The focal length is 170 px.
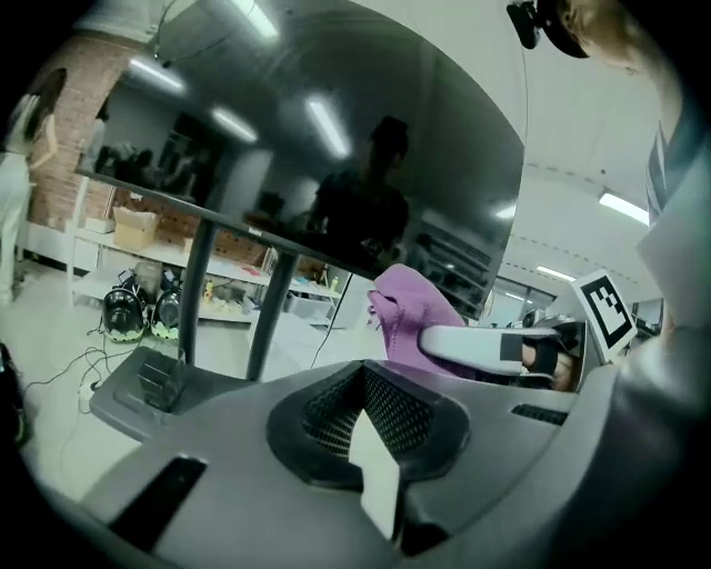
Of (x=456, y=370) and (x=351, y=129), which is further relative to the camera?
(x=351, y=129)

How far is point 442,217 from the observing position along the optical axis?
35.6 cm

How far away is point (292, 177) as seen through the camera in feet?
0.780

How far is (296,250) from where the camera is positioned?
0.262 metres

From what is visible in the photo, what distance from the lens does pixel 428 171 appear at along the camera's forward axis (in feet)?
1.072

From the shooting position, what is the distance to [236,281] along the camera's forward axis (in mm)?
1871

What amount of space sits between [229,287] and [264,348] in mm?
1823

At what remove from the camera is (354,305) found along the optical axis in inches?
112.93

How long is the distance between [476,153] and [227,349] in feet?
6.307

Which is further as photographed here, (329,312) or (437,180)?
(329,312)

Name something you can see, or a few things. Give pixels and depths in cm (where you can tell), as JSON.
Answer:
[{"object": "tray", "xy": [143, 383]}, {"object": "cloth", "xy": [404, 318], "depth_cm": 13.2}]

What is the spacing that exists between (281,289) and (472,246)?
507mm

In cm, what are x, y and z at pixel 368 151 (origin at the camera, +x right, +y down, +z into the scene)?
(2.1, -24.8, 27.6)

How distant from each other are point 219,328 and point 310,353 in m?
1.138

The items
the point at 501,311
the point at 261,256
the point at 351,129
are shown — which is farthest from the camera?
the point at 501,311

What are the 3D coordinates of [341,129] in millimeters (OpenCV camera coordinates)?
(-29, -280, 248)

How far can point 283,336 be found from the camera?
1.153m

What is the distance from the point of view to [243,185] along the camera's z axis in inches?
8.34
